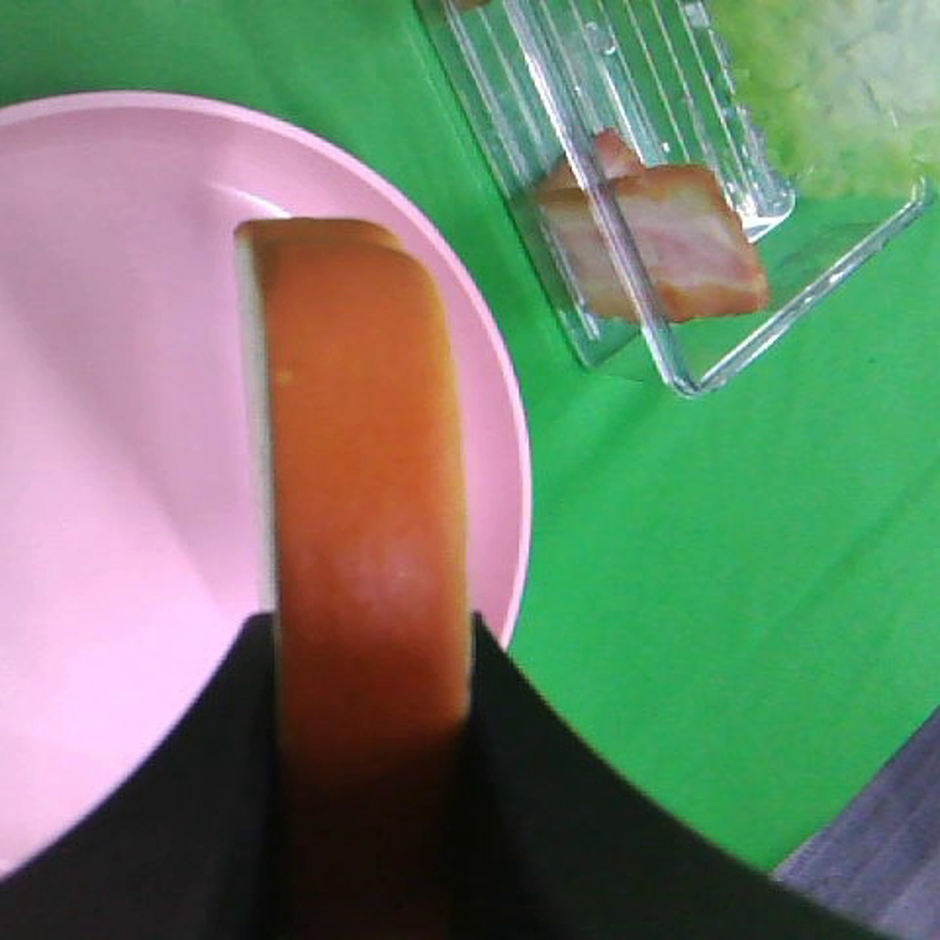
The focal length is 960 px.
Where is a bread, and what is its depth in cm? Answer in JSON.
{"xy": [345, 304], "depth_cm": 9.0}
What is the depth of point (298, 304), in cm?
9.0
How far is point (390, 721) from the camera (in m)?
0.09
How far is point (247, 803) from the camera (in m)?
0.08
